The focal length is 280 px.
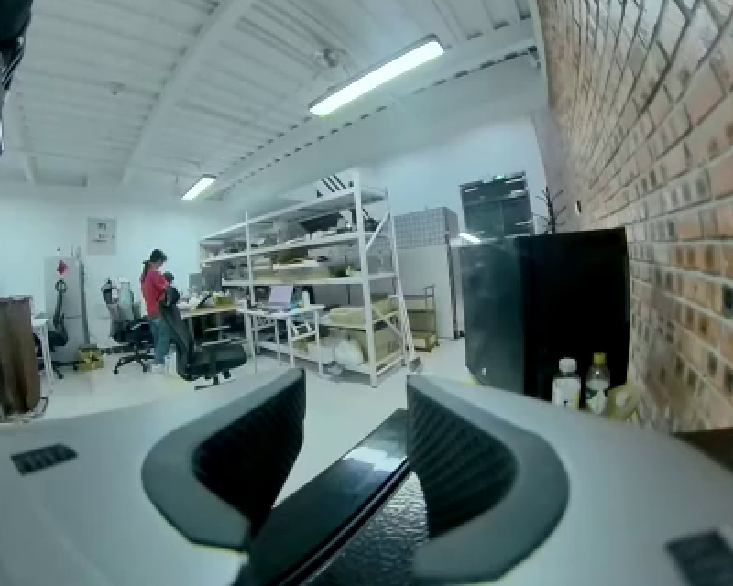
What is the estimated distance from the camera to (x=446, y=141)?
343.4 cm

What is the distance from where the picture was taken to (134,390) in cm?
243.6

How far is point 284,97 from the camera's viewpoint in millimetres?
2317

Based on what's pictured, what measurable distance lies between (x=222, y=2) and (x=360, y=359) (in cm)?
313.1

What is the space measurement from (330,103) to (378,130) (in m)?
1.097

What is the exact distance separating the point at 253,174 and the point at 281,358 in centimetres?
303.3

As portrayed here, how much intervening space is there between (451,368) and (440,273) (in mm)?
1318

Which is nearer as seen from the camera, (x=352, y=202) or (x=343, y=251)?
(x=352, y=202)

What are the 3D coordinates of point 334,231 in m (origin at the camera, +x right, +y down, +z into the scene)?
(-0.328, -0.625, 2.756)

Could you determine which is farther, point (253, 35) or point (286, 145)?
point (286, 145)

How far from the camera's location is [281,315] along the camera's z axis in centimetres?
281.9

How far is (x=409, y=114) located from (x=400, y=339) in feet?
8.099

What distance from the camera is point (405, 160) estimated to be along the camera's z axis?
380.7 cm

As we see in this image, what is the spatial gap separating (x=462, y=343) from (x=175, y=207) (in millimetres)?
5015

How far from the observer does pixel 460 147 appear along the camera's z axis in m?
3.359

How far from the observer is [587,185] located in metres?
1.309

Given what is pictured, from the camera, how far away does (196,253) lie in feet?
14.192

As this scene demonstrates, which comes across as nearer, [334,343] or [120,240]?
[334,343]

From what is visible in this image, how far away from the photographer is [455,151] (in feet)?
11.201

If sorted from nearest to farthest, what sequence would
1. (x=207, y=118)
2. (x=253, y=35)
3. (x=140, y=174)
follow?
(x=253, y=35)
(x=207, y=118)
(x=140, y=174)

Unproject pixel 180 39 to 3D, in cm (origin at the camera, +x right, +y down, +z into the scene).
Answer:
(-137.4, -180.0, 122.2)

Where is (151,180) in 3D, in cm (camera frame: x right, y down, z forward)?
(-362.0, -174.8, 358.1)

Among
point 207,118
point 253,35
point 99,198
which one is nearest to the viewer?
point 253,35
